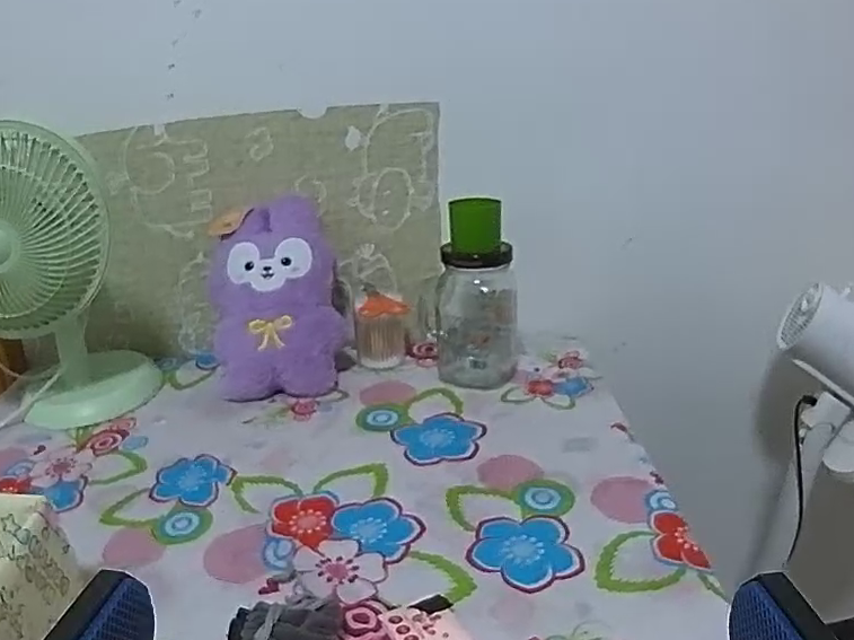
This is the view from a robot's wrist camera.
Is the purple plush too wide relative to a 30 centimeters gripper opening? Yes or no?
No.
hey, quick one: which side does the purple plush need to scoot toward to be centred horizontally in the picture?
Right.
